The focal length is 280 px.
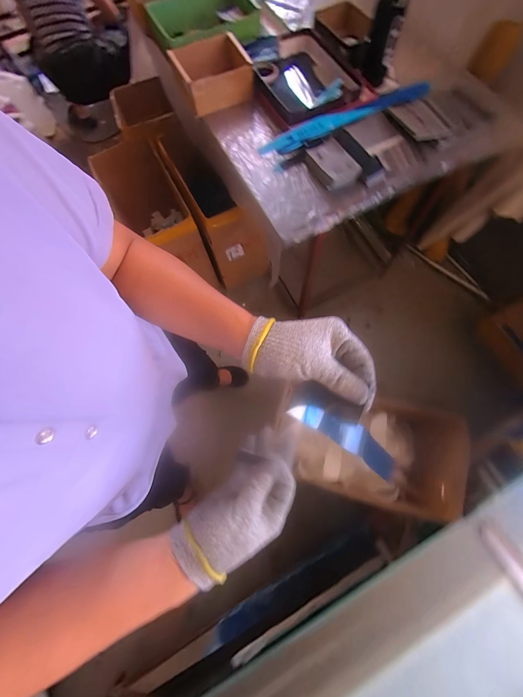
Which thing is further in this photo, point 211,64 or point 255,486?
point 211,64

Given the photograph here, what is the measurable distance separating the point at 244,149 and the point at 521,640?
1.123 m

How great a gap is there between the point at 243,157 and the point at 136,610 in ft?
3.006

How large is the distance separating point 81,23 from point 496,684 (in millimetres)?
3077

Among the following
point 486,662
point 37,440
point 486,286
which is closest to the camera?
point 37,440

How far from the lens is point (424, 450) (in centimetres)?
98.9

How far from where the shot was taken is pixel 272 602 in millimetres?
1018

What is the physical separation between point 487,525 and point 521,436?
0.963 metres

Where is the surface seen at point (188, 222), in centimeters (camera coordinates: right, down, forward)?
(-28.2, -49.4, 105.2)

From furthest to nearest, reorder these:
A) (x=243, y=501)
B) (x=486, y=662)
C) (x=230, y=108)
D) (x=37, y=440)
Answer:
(x=230, y=108) → (x=486, y=662) → (x=243, y=501) → (x=37, y=440)

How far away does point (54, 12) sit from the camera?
1590 millimetres

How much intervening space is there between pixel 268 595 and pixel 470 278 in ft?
5.409

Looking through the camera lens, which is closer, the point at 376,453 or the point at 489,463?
the point at 376,453

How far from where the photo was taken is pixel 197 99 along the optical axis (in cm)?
76.1

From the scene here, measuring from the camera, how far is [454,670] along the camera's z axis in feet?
1.385

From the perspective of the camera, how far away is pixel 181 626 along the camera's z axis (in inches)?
41.78

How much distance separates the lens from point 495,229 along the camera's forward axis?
122.6cm

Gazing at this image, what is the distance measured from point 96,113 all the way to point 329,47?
1.951 meters

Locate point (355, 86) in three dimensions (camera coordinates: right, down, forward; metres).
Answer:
(0.270, -0.757, 0.753)

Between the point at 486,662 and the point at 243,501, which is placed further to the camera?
the point at 486,662

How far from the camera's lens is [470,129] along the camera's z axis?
76.0 cm

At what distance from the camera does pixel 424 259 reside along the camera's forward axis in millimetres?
1454

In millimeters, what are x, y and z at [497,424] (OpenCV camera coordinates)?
(1020, 320, 1223)
